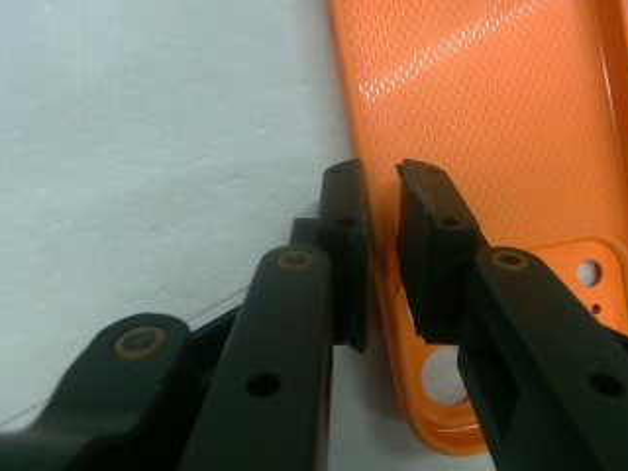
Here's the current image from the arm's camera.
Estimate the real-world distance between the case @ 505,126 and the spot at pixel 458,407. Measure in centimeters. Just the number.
7
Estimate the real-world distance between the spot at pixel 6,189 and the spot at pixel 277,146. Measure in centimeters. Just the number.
7
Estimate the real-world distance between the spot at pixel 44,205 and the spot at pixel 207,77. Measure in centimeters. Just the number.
5
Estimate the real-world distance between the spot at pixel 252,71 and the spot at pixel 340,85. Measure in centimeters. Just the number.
2
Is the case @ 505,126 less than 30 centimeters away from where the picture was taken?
yes
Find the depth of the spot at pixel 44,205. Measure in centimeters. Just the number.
11
